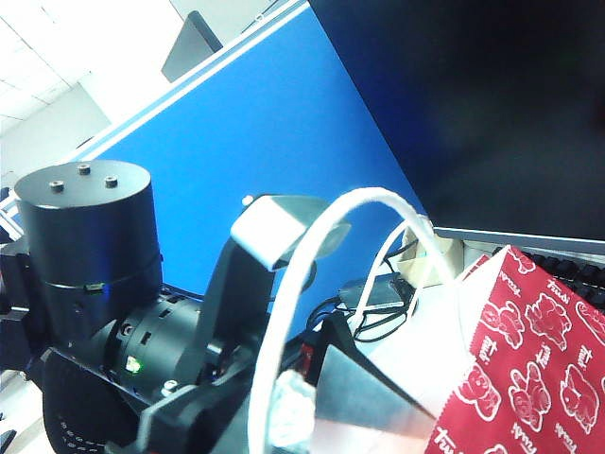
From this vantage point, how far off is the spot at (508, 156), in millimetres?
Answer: 378
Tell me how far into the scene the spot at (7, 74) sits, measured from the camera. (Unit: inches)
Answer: 187.4
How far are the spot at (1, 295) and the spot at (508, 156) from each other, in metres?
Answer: 0.381
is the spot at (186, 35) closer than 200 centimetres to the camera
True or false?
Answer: true
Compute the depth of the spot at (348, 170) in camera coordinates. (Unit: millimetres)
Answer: 754
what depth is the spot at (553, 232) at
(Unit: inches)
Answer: 15.7
